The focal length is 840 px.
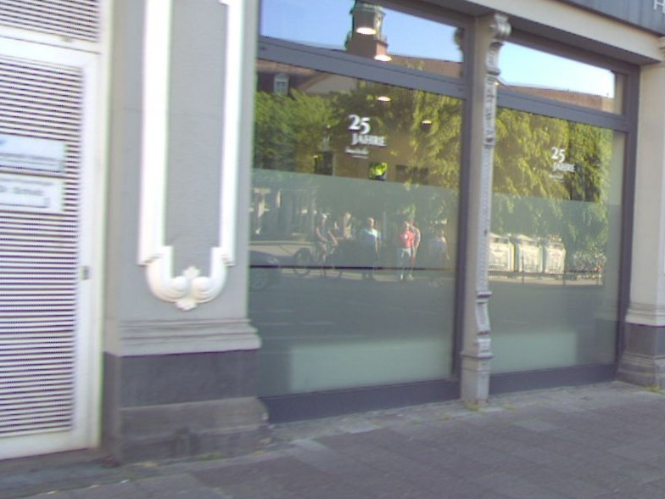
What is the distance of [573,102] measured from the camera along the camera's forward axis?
23.9 ft

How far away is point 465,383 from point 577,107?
8.57ft

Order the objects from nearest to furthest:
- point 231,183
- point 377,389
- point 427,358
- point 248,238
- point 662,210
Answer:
point 248,238
point 377,389
point 427,358
point 662,210
point 231,183

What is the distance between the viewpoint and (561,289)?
729 centimetres

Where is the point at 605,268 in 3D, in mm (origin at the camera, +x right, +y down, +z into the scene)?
(2701, 180, 8086)

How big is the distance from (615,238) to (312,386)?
364cm

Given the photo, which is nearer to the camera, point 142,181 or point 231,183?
point 231,183

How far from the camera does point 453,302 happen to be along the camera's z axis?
6.65 metres

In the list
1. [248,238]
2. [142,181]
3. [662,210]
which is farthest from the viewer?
[142,181]

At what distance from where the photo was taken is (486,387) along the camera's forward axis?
662 centimetres

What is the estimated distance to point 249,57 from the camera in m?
6.05

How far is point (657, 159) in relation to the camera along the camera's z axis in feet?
25.1

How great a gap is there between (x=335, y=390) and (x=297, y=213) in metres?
1.23

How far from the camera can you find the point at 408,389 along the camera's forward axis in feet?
21.1

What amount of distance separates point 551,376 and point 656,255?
1604 millimetres

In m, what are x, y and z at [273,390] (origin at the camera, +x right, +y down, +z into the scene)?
(-0.39, 0.94, 6.03)

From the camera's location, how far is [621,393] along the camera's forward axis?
6971 mm

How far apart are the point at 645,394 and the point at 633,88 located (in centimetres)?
285

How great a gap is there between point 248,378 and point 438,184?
2.00 m

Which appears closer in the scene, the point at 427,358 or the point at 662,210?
the point at 427,358

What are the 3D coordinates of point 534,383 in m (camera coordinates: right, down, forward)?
(1.75, 1.13, 7.17)

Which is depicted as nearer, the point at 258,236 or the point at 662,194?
the point at 258,236

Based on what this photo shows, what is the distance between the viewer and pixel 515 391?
22.6 feet
